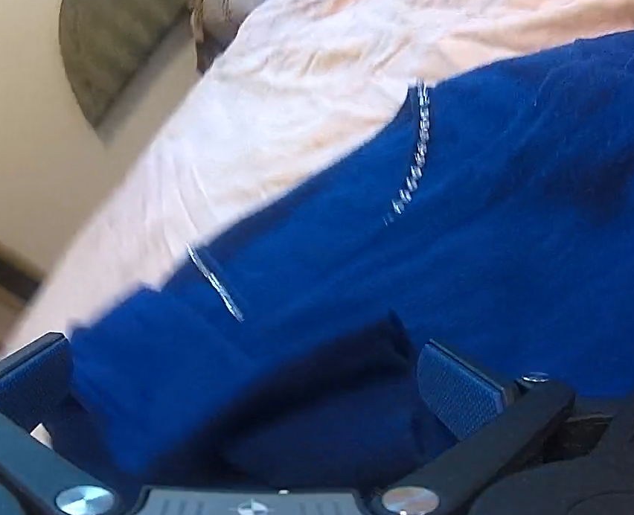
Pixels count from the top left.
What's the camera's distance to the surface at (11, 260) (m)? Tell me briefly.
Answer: Approximately 1.226 m.
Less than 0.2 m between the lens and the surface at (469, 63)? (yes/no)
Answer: no
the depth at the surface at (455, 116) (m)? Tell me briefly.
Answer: Its depth is about 0.252 m.
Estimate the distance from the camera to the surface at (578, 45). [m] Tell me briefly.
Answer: It's roughly 0.211 m from the lens.
